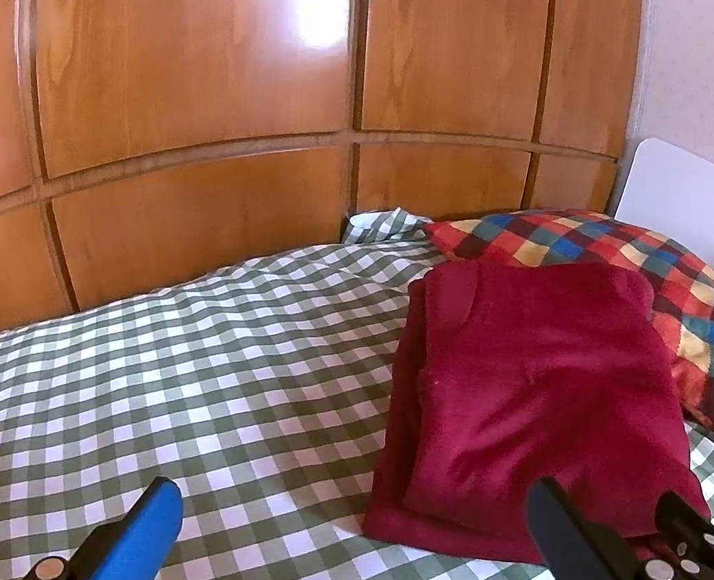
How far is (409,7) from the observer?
0.483 m

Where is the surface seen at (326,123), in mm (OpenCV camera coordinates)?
(-38, -218, 518)

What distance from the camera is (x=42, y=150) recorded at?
1.174 ft

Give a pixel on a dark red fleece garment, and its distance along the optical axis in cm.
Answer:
(531, 407), 22.1 cm

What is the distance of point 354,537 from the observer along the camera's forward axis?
198mm

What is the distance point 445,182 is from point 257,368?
1.529 ft

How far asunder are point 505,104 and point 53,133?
2.139ft

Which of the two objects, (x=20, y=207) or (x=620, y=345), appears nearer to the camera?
(x=620, y=345)

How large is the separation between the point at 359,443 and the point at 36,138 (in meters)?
0.459

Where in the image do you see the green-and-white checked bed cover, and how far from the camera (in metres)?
[147,400], 0.284 metres

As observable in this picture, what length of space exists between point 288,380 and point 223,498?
116 millimetres

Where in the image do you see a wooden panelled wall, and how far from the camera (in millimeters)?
[215,78], 424 millimeters

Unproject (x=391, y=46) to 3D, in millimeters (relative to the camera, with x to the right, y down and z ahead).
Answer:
(46, -333, 504)

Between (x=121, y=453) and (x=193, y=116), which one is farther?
(x=193, y=116)

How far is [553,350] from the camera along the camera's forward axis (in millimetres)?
260

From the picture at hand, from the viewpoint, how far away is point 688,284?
0.424 m

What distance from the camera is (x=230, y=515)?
0.204 meters

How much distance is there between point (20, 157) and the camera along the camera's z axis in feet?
1.145

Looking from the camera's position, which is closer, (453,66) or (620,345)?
(620,345)

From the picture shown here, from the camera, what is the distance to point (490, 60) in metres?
0.583
